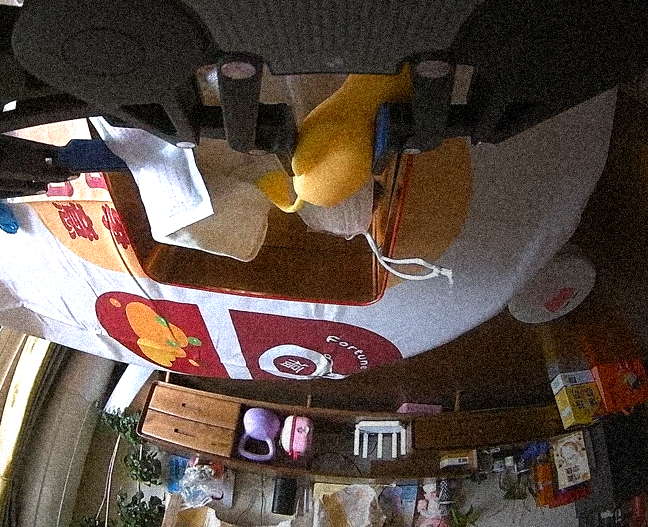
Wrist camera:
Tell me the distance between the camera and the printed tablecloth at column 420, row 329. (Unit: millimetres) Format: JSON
{"estimate_mm": 360}

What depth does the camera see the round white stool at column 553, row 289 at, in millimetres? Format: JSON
{"estimate_mm": 729}

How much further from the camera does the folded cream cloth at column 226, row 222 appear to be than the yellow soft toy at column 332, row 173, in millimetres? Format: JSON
{"estimate_mm": 64}

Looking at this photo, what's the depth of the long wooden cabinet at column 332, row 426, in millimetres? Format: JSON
{"estimate_mm": 1621}

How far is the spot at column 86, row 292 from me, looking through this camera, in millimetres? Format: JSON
{"estimate_mm": 395}

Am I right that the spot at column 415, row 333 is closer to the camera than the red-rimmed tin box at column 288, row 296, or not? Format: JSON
{"estimate": false}

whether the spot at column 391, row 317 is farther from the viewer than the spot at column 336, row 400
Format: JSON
{"estimate": false}

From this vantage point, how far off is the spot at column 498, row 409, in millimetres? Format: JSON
{"estimate_mm": 1649}

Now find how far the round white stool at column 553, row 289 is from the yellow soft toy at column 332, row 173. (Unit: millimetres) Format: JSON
{"estimate_mm": 861}

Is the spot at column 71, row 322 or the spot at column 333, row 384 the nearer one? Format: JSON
{"estimate": "spot at column 71, row 322"}

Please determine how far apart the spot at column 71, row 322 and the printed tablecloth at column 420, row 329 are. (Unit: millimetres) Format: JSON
{"estimate_mm": 585}

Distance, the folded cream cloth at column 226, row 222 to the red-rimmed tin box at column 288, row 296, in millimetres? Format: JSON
{"estimate_mm": 76}

